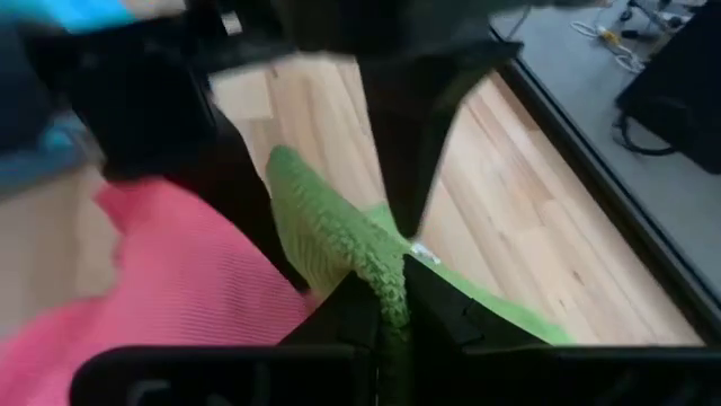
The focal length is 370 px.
depth at point (116, 327):
17 cm
distance from point (445, 73) to point (220, 28):
7 cm
measured distance point (457, 235) to point (346, 308):
21 cm
distance between point (116, 327) and point (249, 63):
14 cm
point (393, 140) depth estimate:
13 cm
